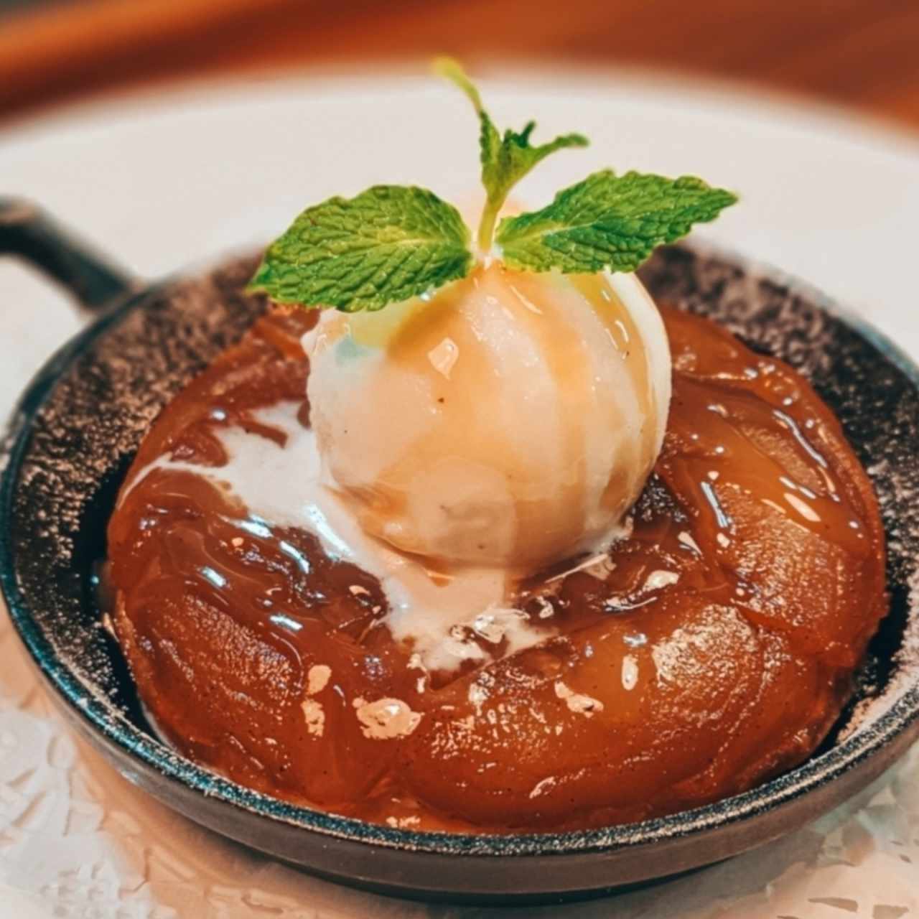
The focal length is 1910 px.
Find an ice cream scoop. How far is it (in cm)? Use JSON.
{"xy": [495, 414], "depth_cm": 27.5}
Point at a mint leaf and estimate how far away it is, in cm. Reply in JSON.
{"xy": [609, 222], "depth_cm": 28.3}
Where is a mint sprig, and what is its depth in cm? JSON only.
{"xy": [439, 238], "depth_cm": 28.0}
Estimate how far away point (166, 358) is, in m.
0.351
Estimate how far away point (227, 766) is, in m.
0.277
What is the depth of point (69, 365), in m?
0.341
